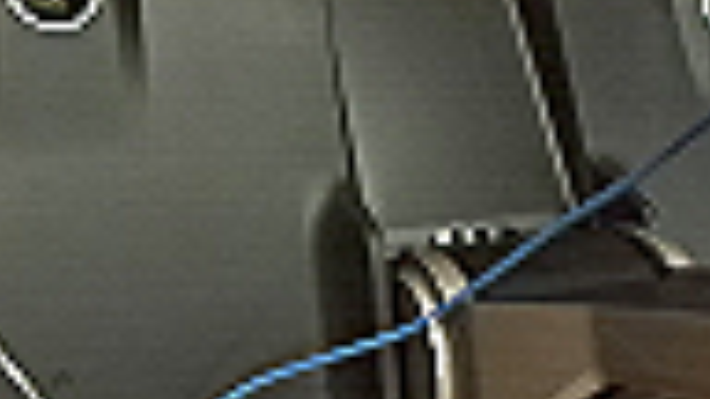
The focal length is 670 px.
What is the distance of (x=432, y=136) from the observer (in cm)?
49.8

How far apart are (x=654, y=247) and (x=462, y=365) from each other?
0.157 meters

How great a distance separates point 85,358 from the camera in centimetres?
37.6

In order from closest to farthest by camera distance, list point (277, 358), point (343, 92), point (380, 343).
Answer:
point (380, 343) < point (277, 358) < point (343, 92)

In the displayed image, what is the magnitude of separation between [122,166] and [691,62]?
1.520 feet

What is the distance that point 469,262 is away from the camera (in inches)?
14.72

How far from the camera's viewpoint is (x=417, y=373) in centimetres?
35.6

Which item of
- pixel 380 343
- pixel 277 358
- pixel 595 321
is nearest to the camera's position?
pixel 595 321

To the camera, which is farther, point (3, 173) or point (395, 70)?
point (395, 70)

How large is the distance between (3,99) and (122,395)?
180 mm

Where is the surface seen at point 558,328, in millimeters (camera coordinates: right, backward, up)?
(89, -293, -57)

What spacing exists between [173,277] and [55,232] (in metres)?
0.070

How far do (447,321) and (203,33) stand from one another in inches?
9.38

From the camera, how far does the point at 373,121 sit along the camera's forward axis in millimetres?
487

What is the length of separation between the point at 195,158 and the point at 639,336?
27.1cm

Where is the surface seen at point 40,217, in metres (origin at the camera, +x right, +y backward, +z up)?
(-0.176, -0.386, -0.010)

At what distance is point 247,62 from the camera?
435 millimetres

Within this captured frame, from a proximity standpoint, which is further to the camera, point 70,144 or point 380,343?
point 70,144

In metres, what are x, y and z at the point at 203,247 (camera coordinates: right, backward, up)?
(-0.089, -0.403, -0.028)

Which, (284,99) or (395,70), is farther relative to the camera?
(395,70)

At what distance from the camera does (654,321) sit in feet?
0.819

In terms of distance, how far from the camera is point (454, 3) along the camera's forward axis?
54.4 centimetres

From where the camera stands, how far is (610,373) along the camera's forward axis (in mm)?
271
